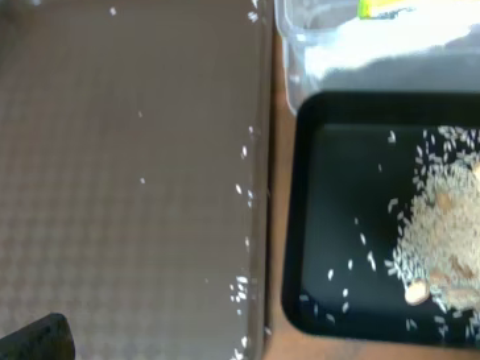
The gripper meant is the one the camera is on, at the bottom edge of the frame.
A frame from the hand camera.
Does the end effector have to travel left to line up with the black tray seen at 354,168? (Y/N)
N
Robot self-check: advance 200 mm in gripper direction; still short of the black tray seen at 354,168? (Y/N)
Y
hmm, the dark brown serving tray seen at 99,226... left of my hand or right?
left
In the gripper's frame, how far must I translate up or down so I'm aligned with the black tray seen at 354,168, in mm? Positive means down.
55
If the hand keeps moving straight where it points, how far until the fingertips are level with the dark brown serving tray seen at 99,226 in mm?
249
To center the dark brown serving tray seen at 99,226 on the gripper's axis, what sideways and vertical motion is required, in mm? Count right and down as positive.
(-155, 103)
